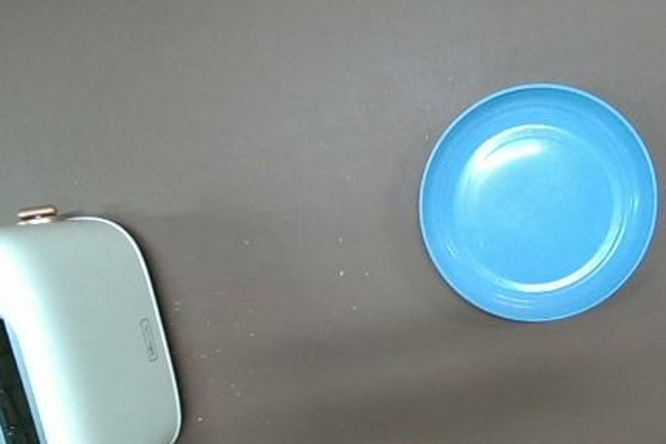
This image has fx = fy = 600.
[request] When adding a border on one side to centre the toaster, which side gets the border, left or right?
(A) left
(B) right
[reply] A
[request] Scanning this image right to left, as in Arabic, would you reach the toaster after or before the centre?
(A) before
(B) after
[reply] B
